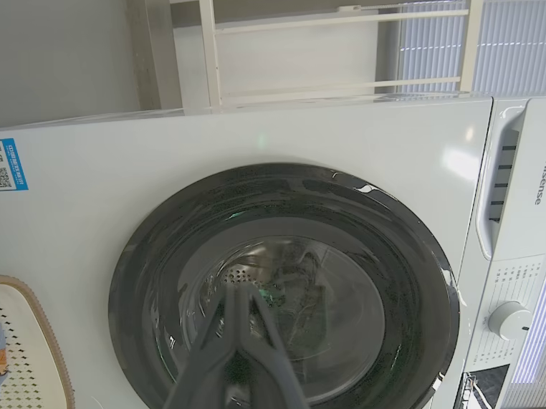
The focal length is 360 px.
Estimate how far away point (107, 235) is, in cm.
46.7
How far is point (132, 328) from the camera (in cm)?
48.0
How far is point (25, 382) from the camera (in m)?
0.51
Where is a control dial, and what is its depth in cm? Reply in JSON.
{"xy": [509, 320], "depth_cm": 45.2}
